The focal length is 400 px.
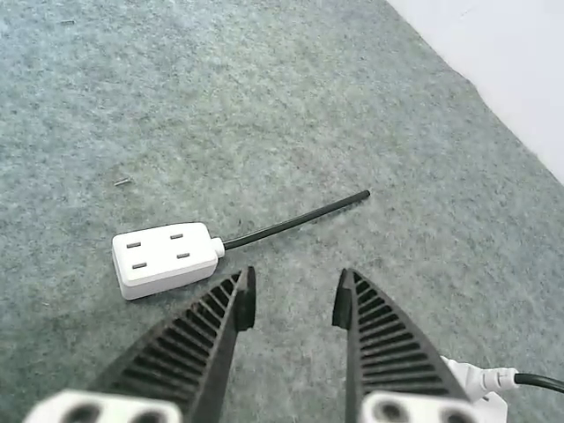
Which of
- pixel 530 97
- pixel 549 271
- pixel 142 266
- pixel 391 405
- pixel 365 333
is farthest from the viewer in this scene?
pixel 530 97

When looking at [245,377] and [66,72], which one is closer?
[245,377]

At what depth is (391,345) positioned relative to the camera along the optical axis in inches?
3.73

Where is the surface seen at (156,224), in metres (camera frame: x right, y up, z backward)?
(-0.079, -0.007, -0.234)

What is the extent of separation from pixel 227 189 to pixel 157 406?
0.664ft

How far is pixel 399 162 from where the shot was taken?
0.343 metres

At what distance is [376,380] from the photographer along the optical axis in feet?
0.278

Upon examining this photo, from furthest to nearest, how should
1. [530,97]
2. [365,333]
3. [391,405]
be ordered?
[530,97], [365,333], [391,405]

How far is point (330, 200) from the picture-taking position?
0.292m

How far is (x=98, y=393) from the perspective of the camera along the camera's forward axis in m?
0.074

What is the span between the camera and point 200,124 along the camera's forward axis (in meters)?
0.291

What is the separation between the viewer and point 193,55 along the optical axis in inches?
13.08

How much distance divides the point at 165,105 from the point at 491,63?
14.21 inches

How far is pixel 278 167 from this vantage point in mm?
292

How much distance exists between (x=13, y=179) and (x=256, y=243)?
5.52 inches

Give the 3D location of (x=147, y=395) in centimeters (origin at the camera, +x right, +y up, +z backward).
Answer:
(-2.8, -3.6, -7.8)

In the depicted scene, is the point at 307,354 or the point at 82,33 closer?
the point at 307,354

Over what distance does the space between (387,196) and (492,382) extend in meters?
0.157

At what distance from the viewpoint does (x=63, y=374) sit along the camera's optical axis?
17.9cm

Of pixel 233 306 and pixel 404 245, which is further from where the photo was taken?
pixel 404 245

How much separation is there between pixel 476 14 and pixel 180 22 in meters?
0.321

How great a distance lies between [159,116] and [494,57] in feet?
1.211

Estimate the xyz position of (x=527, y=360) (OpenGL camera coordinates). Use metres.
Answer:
(0.160, -0.100, -0.268)
